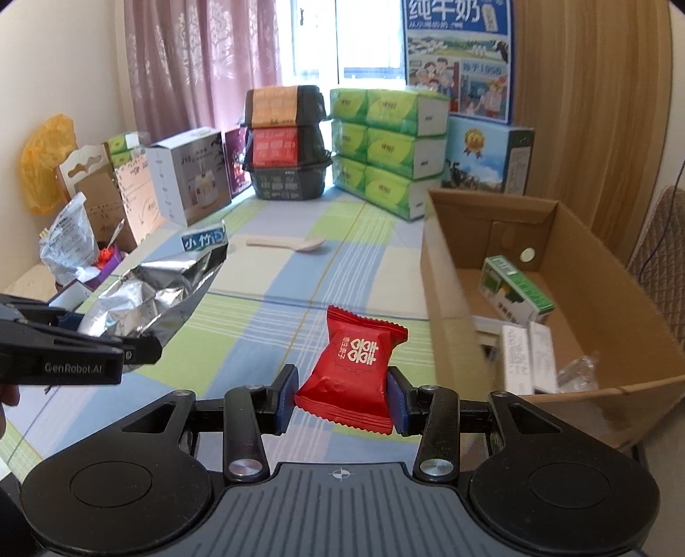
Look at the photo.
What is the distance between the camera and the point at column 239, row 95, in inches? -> Around 57.2 inches.
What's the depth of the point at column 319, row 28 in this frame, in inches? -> Somewhere near 53.1 inches.
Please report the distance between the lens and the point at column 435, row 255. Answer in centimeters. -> Maybe 34.3 centimeters.
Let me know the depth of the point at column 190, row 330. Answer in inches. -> It's about 15.7 inches away.
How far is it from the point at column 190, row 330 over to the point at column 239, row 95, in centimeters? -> Looks like 150.7 centimeters.
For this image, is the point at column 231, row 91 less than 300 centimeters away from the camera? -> Yes.
